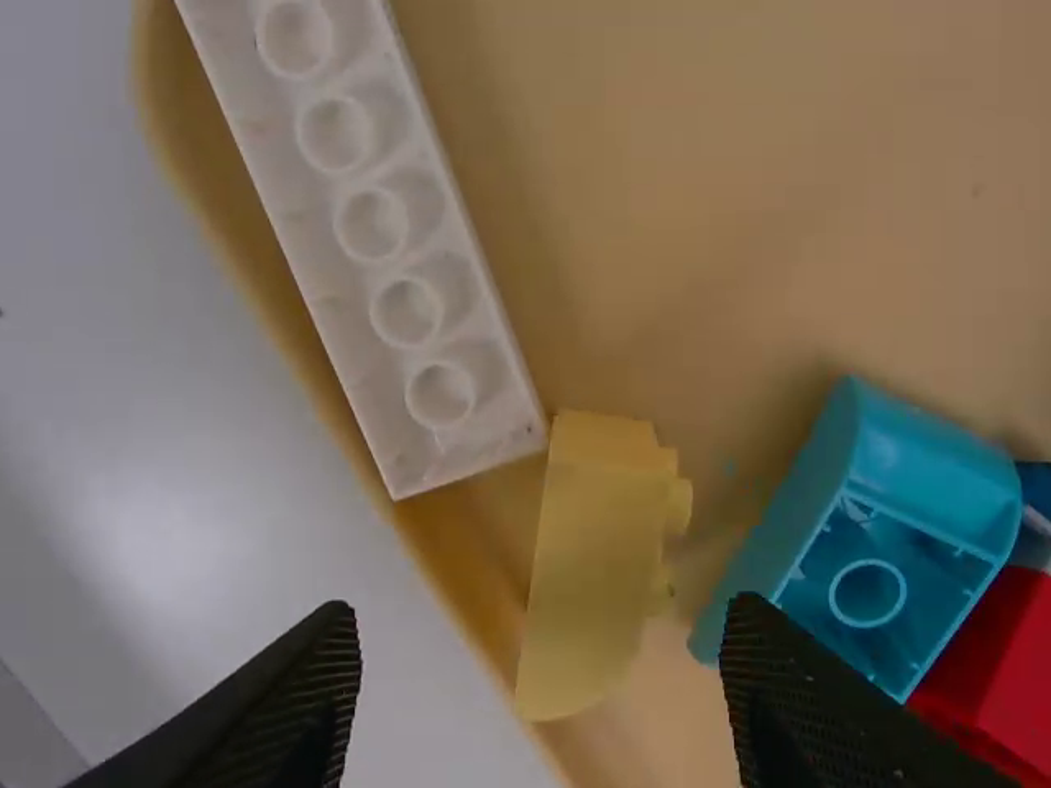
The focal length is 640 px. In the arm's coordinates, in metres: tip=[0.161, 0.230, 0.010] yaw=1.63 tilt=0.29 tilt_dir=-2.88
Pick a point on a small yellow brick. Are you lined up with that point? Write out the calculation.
Small yellow brick: at (593, 560)
Spot straight below the gripper: (547, 589)
Gap right in the picture: about 0.007 m
Gap up in the picture: about 0.006 m
Picture right, in the arm's axes = (cos(yaw), sin(yaw)) = (cos(1.63), sin(1.63)) = (-0.059, 0.998)
Picture up, in the arm's axes = (-sin(yaw), cos(yaw)) = (-0.998, -0.059)
Move = gap right * picture right + gap up * picture up = 0.007 * (-0.059, 0.998) + 0.006 * (-0.998, -0.059) = (-0.006, 0.007) m
New position = tip + move = (0.161, 0.230) + (-0.006, 0.007) = (0.155, 0.237) m
Length of the move = sqrt((-0.006)^2 + 0.007^2) = 0.009 m
Lined up (within 0.02 m)? 0.009 < 0.02, so yes
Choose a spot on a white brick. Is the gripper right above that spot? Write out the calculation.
White brick: at (365, 220)
Spot straight below the gripper: (547, 589)
Gap right in the picture: about -0.033 m
Gap up in the picture: about 0.062 m
Picture right, in the arm's axes = (cos(yaw), sin(yaw)) = (cos(1.63), sin(1.63)) = (-0.059, 0.998)
Picture up, in the arm's axes = (-sin(yaw), cos(yaw)) = (-0.998, -0.059)
Move = gap right * picture right + gap up * picture up = -0.033 * (-0.059, 0.998) + 0.062 * (-0.998, -0.059) = (-0.060, -0.037) m
New position = tip + move = (0.161, 0.230) + (-0.060, -0.037) = (0.101, 0.193) m
Length of the move = sqrt((-0.060)^2 + (-0.037)^2) = 0.070 m
Lined up (within 0.02 m)? 0.070 >= 0.02, so no
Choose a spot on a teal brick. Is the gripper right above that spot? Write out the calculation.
Teal brick: at (871, 542)
Spot straight below the gripper: (547, 589)
Gap right in the picture: about 0.056 m
Gap up in the picture: about 0.006 m
Picture right, in the arm's axes = (cos(yaw), sin(yaw)) = (cos(1.63), sin(1.63)) = (-0.059, 0.998)
Picture up, in the arm's axes = (-sin(yaw), cos(yaw)) = (-0.998, -0.059)
Move = gap right * picture right + gap up * picture up = 0.056 * (-0.059, 0.998) + 0.006 * (-0.998, -0.059) = (-0.009, 0.056) m
New position = tip + move = (0.161, 0.230) + (-0.009, 0.056) = (0.152, 0.286) m
Length of the move = sqrt((-0.009)^2 + 0.056^2) = 0.057 m
Lined up (within 0.02 m)? 0.057 >= 0.02, so no
